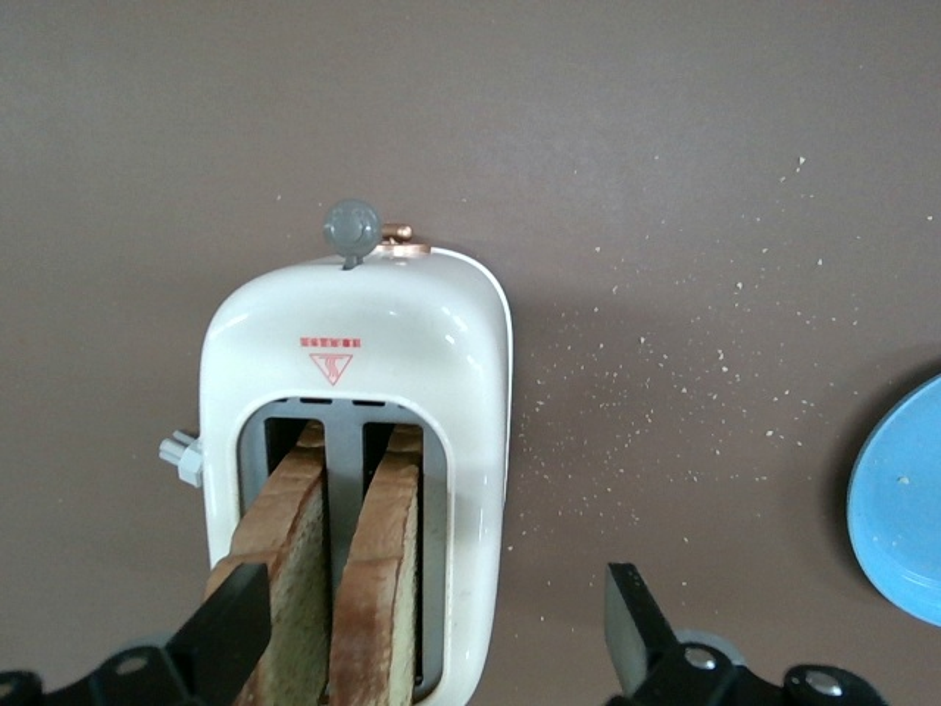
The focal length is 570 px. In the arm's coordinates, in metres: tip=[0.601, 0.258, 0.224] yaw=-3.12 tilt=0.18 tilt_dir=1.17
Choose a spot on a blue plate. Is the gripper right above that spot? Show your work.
Blue plate: at (897, 474)
Spot straight below the gripper: (462, 469)
Error right in the picture ≈ 0.278 m
Error up in the picture ≈ -0.076 m
Picture right, in the arm's axes = (cos(yaw), sin(yaw)) = (cos(-3.12), sin(-3.12)) = (-1.000, -0.022)
Picture up, in the arm's axes = (-sin(yaw), cos(yaw)) = (0.022, -1.000)
Move = error right · picture right + error up · picture up = 0.278 · (-1.000, -0.022) + (-0.076) · (0.022, -1.000) = (-0.280, 0.070) m
Target = tip + move = (0.601, 0.258) + (-0.280, 0.070) = (0.321, 0.328) m
Length of the move = √((-0.280)² + 0.070²) = 0.289 m
Lined up (within 0.02 m)? 0.289 ≥ 0.02, so no
